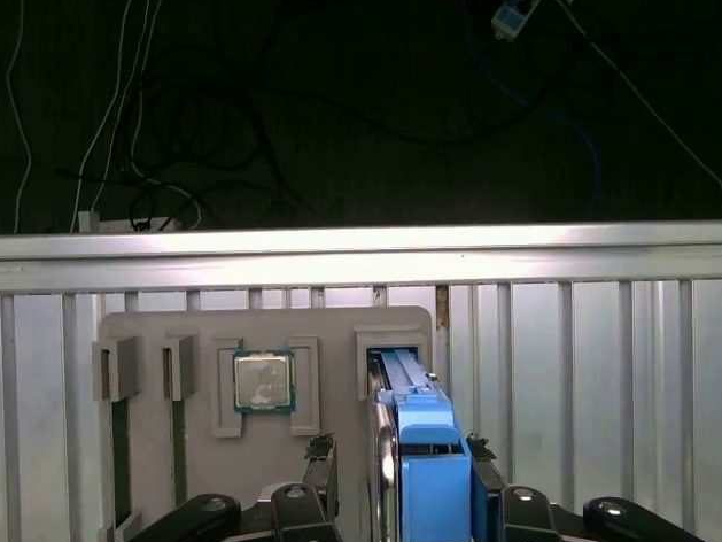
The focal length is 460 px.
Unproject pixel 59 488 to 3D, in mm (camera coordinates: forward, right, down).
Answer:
(287, -194, 140)

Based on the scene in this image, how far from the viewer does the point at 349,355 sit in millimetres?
280

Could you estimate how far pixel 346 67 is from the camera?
3.719ft

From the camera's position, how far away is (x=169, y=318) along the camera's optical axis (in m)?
0.280

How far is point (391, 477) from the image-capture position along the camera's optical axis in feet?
0.428

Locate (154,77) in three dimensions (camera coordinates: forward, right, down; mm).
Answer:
(1136, -517, -484)

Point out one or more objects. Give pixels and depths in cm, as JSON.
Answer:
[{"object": "grey holder tray", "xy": [341, 342], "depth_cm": 28.1}, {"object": "disk", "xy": [429, 455], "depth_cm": 12.9}, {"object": "processor chip", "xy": [263, 381], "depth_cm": 26.9}]

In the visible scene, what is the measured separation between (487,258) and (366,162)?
885 millimetres

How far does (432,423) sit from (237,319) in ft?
0.588

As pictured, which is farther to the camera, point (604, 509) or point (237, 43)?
point (237, 43)

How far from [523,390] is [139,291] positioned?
0.256 metres

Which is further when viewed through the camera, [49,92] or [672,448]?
[49,92]

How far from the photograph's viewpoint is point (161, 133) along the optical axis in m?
1.133

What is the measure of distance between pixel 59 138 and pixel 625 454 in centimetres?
133.5

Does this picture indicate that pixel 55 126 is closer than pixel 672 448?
No

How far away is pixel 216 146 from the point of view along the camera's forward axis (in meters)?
1.131

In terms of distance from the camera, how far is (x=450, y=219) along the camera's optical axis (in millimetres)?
1143

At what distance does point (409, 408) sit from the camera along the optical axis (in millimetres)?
139
